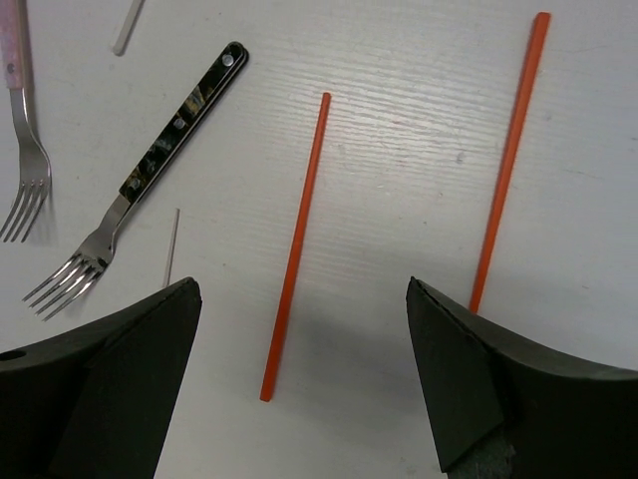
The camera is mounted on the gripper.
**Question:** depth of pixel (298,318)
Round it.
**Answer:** roughly 24 centimeters

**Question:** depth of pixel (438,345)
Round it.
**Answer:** roughly 11 centimeters

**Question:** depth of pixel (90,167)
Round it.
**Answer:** roughly 26 centimeters

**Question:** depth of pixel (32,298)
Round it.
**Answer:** roughly 28 centimeters

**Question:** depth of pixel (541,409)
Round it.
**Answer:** roughly 6 centimeters

